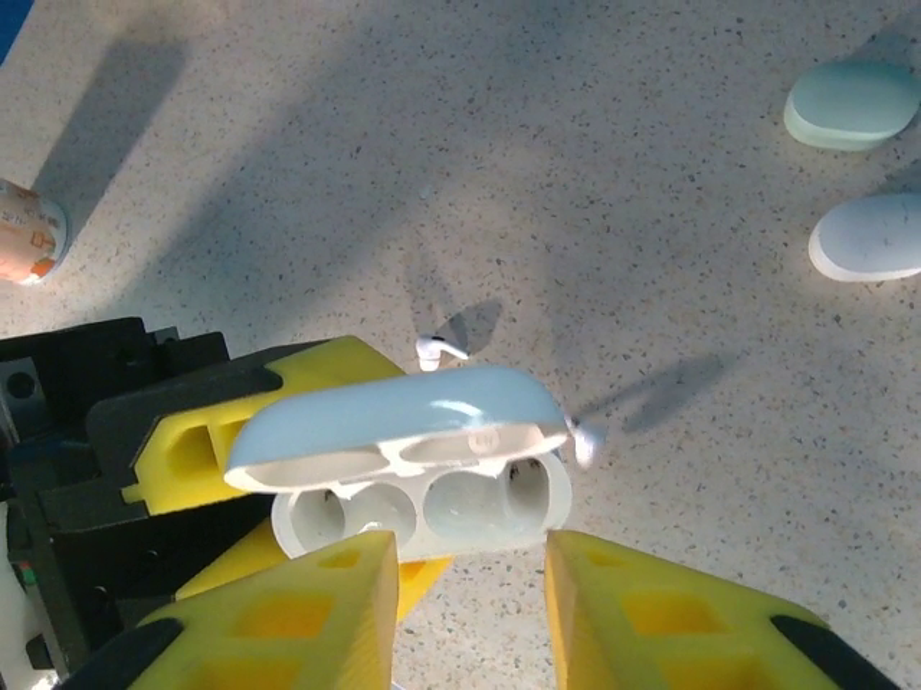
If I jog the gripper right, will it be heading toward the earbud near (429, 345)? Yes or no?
no
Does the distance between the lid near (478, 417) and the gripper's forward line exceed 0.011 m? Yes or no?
yes
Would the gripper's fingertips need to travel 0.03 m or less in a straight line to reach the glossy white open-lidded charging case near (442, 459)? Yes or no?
yes
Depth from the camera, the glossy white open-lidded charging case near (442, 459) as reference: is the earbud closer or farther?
farther
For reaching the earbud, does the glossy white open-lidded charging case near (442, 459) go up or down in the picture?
up
